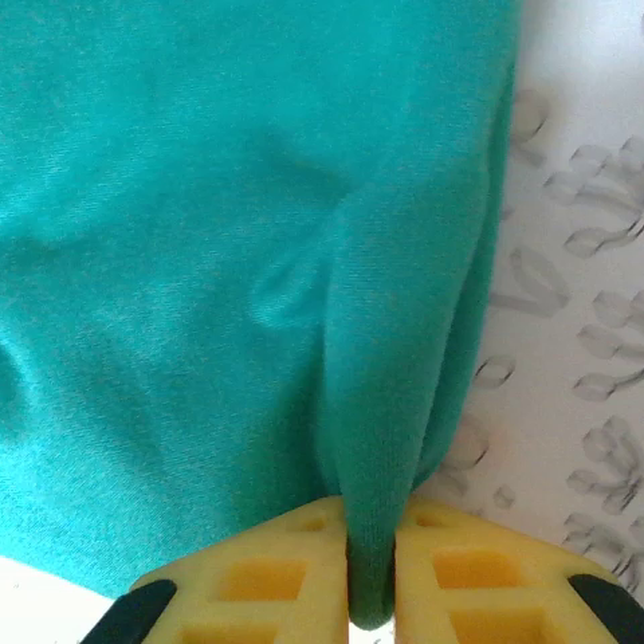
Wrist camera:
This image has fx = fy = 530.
Report the horizontal and vertical correction that brings the gripper in line with the teal t-shirt near (132, 242).
A) right by 5.0 cm, up by 4.0 cm
B) left by 5.0 cm, up by 4.0 cm
C) right by 5.0 cm, down by 4.0 cm
D) left by 5.0 cm, down by 4.0 cm
B
Along the tool's pointing axis, how far past the tip is the teal t-shirt near (132, 242)?
A) 7.4 cm
B) 1.9 cm
C) 3.8 cm
C
